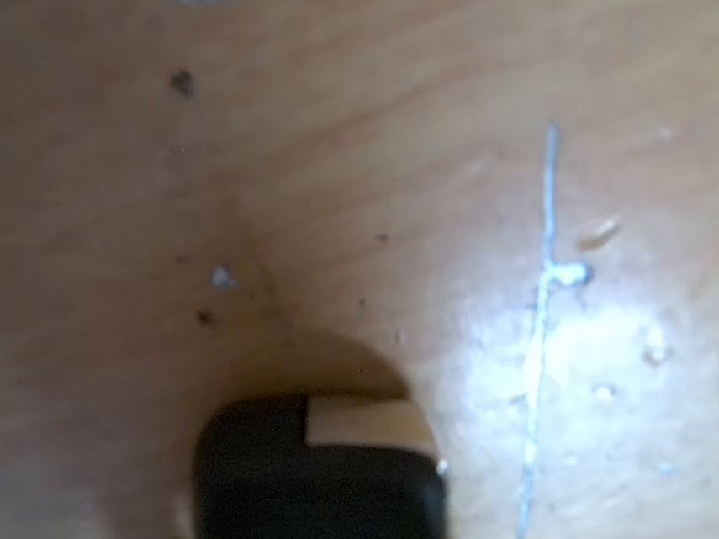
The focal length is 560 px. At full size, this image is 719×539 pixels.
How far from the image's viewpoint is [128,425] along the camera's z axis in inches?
2.93

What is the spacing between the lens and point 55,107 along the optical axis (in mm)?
57

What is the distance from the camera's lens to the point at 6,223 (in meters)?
0.062

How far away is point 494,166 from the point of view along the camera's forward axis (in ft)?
0.215

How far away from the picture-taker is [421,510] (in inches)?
2.75

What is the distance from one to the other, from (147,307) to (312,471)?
2.8cm

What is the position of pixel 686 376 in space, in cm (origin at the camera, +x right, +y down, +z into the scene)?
(4.3, 1.3, 8.0)

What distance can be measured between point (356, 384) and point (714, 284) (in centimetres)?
4.6

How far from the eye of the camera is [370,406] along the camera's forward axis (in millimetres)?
75

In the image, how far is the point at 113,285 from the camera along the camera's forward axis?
2.60 inches

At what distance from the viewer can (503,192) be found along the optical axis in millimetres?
67

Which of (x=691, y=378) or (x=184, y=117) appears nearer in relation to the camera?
(x=184, y=117)

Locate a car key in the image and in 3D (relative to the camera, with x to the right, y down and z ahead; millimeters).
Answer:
[314, 537], at (-6, 31, 70)

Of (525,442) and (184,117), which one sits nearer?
(184,117)

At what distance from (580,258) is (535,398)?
1.9 centimetres

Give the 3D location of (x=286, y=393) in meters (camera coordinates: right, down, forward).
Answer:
(-0.010, 0.016, 0.075)

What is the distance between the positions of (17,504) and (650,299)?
0.091m
